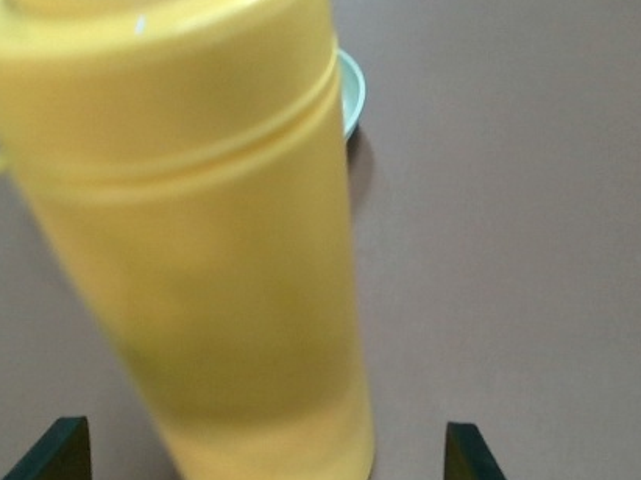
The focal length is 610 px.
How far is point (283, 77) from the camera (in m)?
0.088
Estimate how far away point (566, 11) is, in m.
0.446
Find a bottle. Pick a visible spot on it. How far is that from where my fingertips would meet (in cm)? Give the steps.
Where the fingertips would meet: pixel (272, 435), depth ≈ 16.4 cm
Bottle: pixel (175, 198), depth ≈ 9.1 cm
Ahead = object depth - fingertip depth = 9.1 - 16.4 = -7.3 cm
Right of the fingertips ≈ -1.0 cm
Down from the fingertips ≈ -6.2 cm
Distance = sqrt(ahead^2 + right^2 + down^2) = sqrt((-7.3)^2 + (-1.0)^2 + (-6.2)^2) = 9.6 cm
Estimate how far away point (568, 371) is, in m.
0.216
